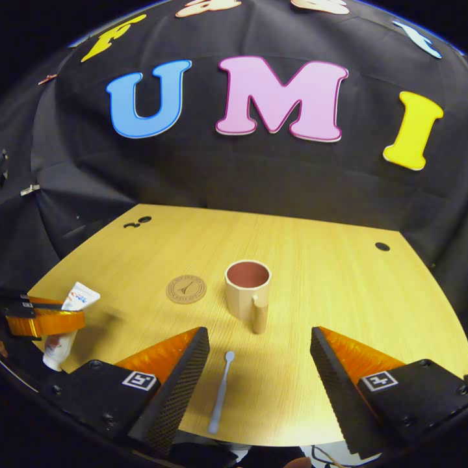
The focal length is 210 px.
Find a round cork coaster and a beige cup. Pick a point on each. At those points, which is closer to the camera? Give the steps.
Round cork coaster: at (188, 286), depth ~ 41.7 cm
Beige cup: at (248, 275), depth ~ 36.3 cm
Depths: 36.3 < 41.7
Closer: beige cup
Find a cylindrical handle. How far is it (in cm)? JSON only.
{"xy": [260, 304], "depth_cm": 27.5}
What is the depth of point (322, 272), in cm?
47.7
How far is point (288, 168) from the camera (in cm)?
59.9
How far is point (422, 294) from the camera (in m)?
0.39
